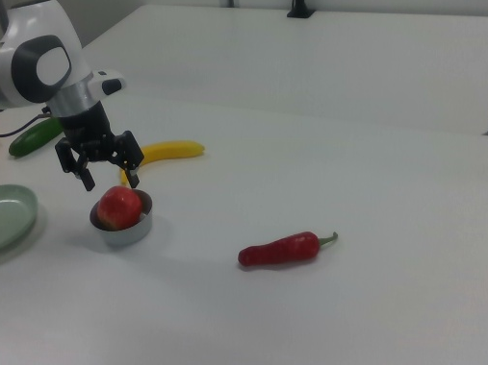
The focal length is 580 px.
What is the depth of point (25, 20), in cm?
83.5
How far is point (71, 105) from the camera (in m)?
0.911
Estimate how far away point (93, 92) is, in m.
0.924
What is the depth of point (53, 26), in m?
0.859
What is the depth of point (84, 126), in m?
0.937
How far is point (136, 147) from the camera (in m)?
0.981
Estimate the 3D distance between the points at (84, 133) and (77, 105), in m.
0.052
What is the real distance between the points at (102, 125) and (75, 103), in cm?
6.6
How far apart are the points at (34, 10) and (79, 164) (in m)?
0.286
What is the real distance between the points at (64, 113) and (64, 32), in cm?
12.9
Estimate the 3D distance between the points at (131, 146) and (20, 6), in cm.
27.9
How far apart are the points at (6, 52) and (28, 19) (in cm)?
6.7
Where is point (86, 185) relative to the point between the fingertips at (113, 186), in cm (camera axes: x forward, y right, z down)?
0.3, -4.9, -0.1
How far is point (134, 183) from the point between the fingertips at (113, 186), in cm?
5.1
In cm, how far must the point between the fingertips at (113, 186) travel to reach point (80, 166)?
6.9
